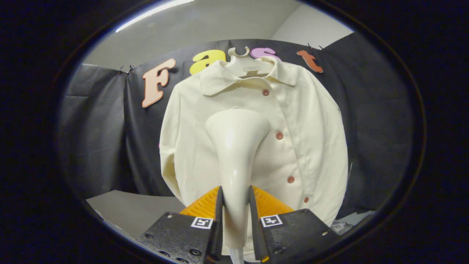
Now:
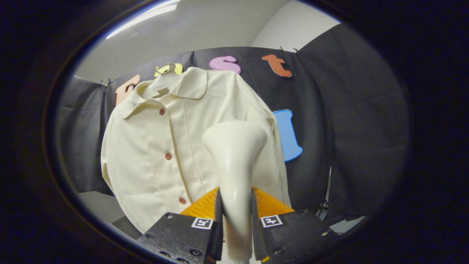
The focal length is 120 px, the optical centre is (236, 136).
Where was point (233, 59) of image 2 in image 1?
[273, 51]
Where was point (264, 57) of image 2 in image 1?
[298, 52]
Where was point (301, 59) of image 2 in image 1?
[327, 57]
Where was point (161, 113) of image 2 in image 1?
[265, 94]
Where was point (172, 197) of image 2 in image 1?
[283, 176]
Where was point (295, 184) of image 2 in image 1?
hidden
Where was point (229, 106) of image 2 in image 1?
[315, 98]
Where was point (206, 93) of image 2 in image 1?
[297, 82]
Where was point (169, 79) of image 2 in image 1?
[250, 62]
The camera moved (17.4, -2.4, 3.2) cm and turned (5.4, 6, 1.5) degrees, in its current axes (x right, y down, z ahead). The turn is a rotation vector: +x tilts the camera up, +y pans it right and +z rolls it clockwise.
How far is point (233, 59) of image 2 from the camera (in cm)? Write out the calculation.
Match in image 1: (273, 51)
Lens distortion: too large to triangulate
Estimated depth ≈ 62.9 cm
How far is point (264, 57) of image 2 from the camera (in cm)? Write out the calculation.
Match in image 1: (298, 52)
Lens distortion: too large to triangulate
Estimated depth ≈ 66.1 cm
